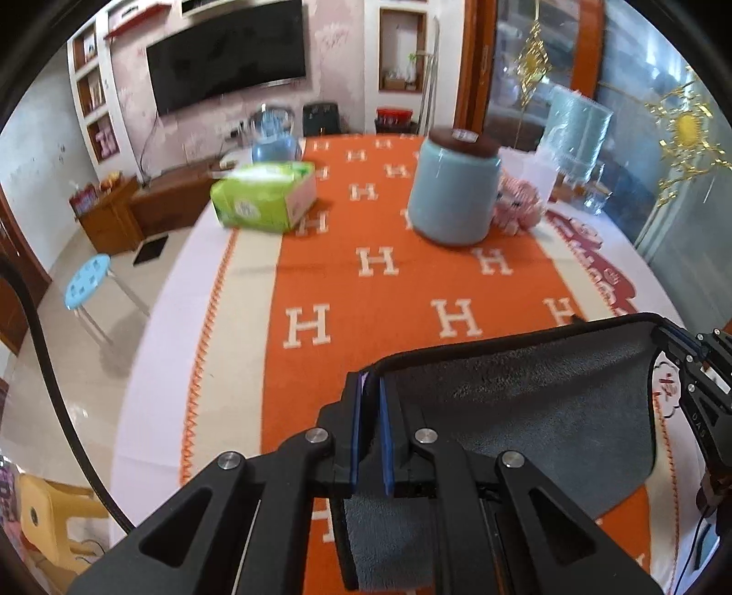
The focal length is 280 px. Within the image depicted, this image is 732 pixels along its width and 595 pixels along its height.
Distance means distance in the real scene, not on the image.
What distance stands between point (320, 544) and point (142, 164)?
2.668 metres

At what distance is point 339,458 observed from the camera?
7.1 cm

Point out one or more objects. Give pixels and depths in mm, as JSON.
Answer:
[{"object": "towel", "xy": [526, 412], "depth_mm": 148}, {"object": "orange tablecloth", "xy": [366, 284], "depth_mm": 312}]

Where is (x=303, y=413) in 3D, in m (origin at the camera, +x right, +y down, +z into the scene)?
(-0.051, 0.086, 0.222)

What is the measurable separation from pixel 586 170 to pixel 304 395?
66.0 cm

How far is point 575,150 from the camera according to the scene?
0.378 m

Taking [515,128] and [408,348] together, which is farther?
[515,128]

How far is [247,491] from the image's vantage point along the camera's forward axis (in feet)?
0.197

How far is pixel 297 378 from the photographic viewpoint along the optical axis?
24.1 cm

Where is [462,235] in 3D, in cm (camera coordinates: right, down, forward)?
(12.5, -9.5, 33.5)

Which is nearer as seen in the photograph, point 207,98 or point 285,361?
point 285,361

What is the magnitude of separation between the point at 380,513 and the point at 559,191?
681 mm

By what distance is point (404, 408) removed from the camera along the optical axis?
92 mm

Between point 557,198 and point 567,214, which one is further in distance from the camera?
point 557,198

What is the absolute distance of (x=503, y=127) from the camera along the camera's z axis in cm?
113.2

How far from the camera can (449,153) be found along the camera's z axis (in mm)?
266

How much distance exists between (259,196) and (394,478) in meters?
0.365

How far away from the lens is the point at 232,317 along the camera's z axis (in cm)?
28.4
